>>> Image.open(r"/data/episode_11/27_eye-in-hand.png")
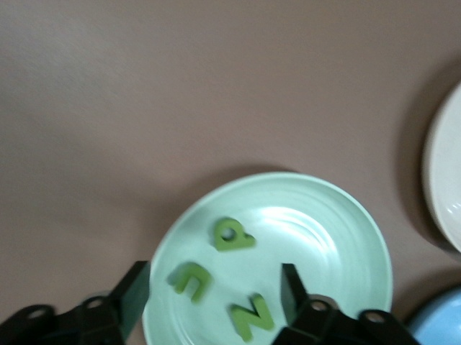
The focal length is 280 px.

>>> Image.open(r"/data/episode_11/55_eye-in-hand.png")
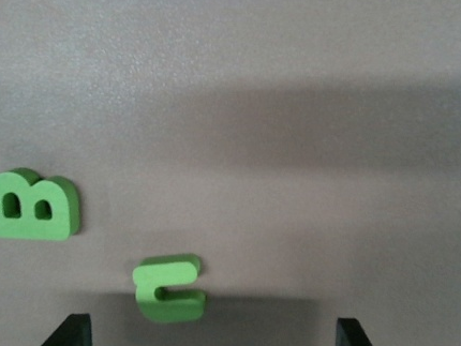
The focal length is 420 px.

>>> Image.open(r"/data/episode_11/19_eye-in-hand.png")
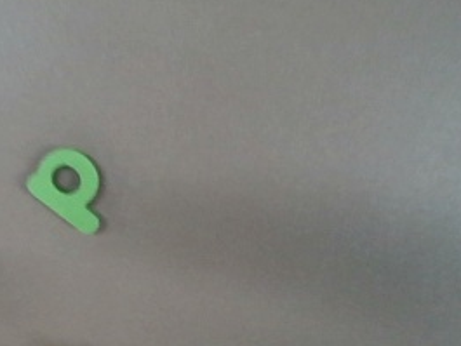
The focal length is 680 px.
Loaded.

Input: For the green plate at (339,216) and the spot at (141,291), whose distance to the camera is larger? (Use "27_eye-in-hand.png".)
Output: It's the green plate at (339,216).
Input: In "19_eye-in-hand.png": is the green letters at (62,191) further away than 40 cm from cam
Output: no
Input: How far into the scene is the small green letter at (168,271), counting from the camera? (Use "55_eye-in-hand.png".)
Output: 15.1 cm.
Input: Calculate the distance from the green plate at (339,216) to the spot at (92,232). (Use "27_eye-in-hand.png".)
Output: approx 19.4 cm
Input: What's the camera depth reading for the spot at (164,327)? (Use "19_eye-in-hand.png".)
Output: Around 27.4 cm.
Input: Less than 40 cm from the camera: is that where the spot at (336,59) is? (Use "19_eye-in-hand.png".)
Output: yes
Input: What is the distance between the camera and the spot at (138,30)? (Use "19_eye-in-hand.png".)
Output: 26.1 cm from the camera.
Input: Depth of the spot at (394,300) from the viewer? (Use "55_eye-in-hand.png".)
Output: Estimated at 15.4 cm.
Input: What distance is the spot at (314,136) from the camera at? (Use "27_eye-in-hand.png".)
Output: About 23.6 cm from the camera.
